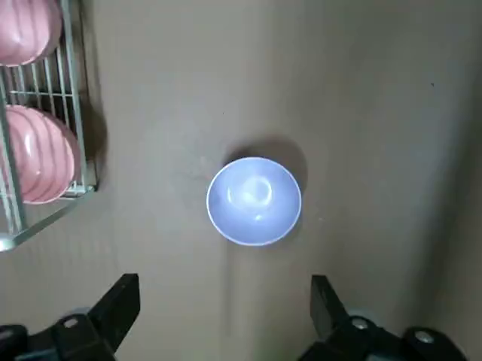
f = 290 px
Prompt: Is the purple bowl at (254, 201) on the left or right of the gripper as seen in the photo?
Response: Right

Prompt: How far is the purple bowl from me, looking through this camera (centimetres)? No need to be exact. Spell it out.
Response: Forty-seven centimetres

